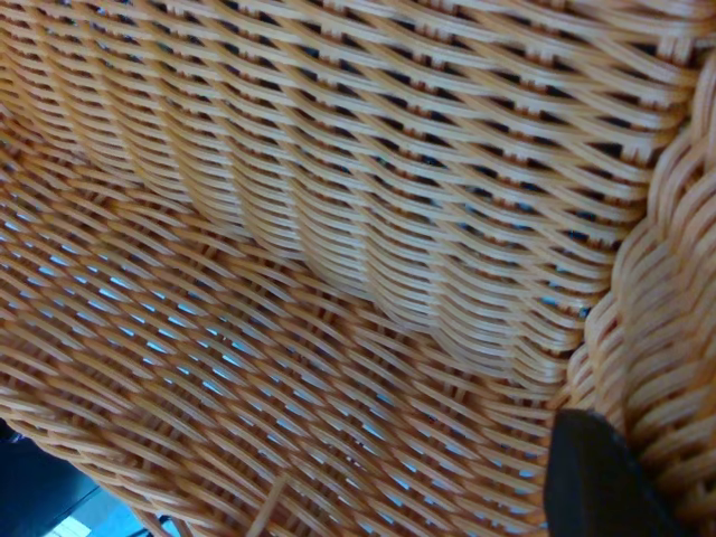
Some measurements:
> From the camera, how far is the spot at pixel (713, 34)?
17.3 cm from the camera.
